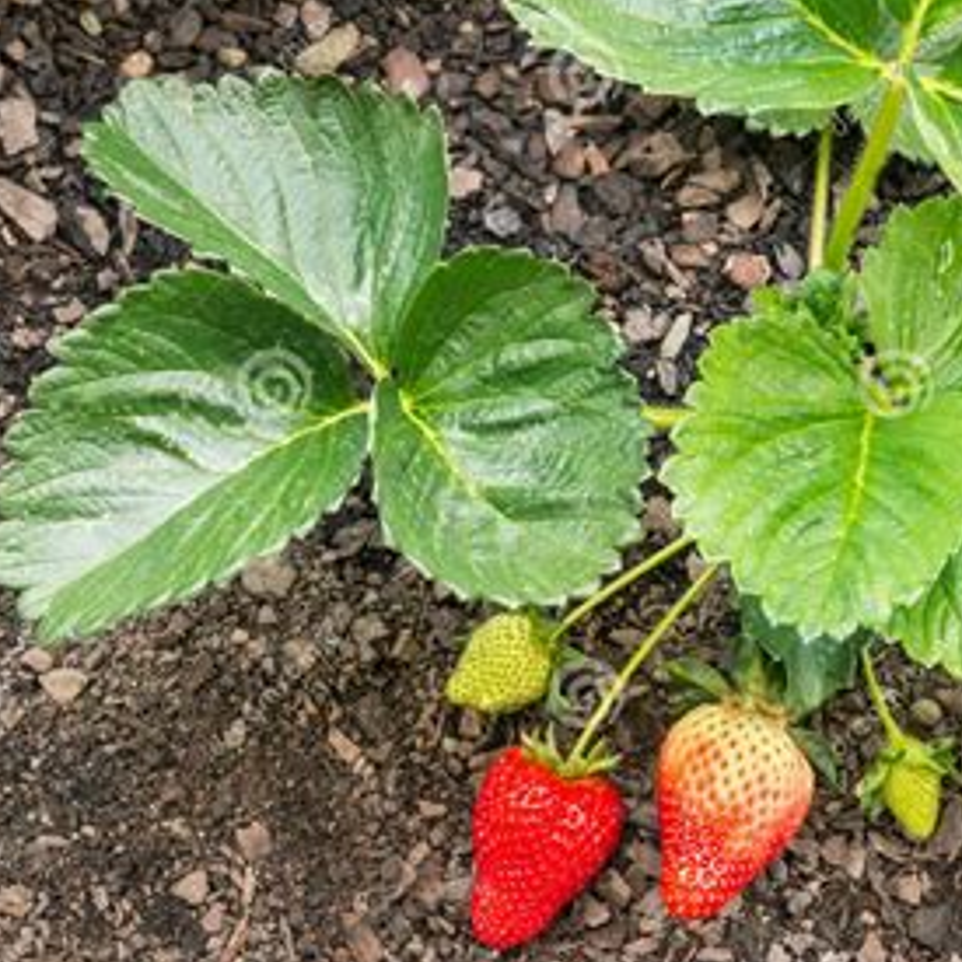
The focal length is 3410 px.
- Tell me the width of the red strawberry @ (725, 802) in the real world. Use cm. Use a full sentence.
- From the image, the width of the red strawberry @ (725, 802) is estimated at 2.8 centimetres.
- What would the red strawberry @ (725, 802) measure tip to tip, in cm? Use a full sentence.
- Physically, the red strawberry @ (725, 802) is about 4.2 centimetres in length.
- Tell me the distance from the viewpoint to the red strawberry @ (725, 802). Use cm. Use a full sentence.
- Seen from the camera, the red strawberry @ (725, 802) lies at a depth of 63.3 centimetres.
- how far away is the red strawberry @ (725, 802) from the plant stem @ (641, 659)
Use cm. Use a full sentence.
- The distance separating the plant stem @ (641, 659) and the red strawberry @ (725, 802) is roughly 4.8 centimetres.
